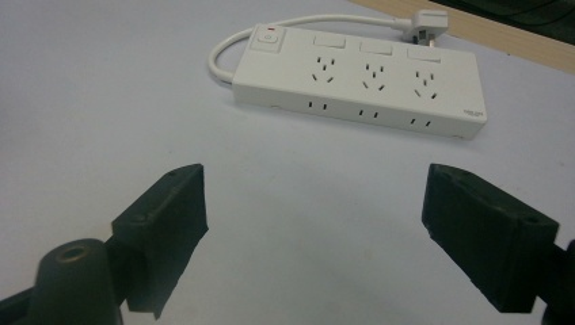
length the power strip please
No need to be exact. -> 209 mm
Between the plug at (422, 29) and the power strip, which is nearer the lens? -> The power strip
